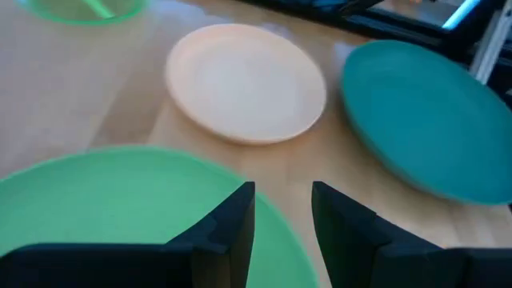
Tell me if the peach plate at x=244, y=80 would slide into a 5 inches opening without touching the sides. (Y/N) N.
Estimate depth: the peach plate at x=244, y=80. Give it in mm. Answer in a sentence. The distance from the camera to the peach plate at x=244, y=80 is 312 millimeters.
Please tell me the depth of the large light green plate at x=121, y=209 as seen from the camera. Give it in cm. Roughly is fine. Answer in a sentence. The large light green plate at x=121, y=209 is at a depth of 20 centimeters.
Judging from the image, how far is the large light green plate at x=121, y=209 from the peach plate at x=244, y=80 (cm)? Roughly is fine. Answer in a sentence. distance from the large light green plate at x=121, y=209 to the peach plate at x=244, y=80 is roughly 19 centimeters
